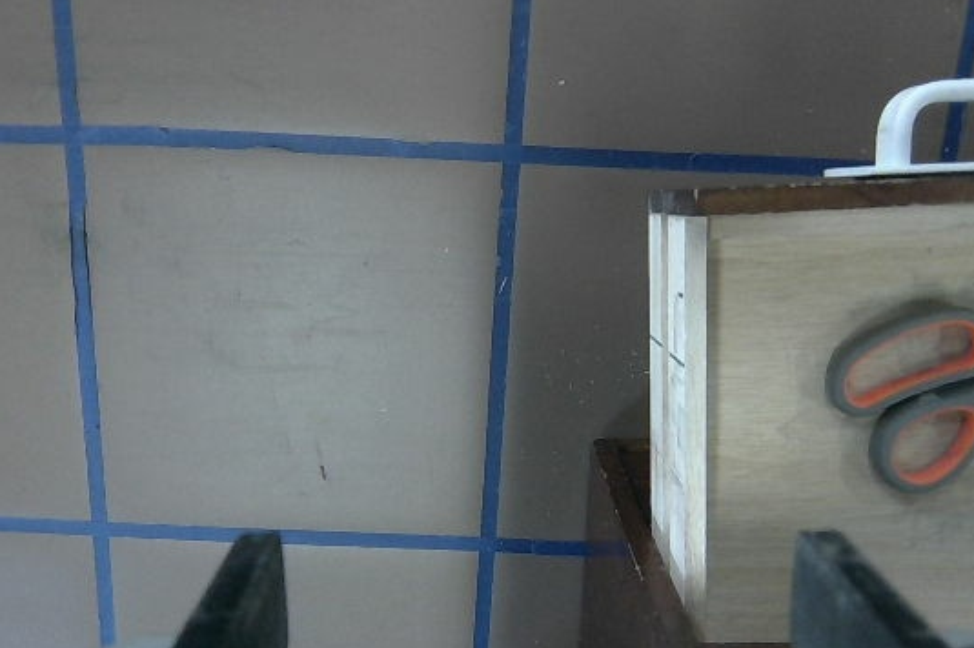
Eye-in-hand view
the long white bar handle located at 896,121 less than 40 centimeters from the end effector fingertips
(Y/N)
Y.
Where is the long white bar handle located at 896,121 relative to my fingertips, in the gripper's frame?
13.9 centimeters right, then 8.3 centimeters up, then 17.8 centimeters forward.
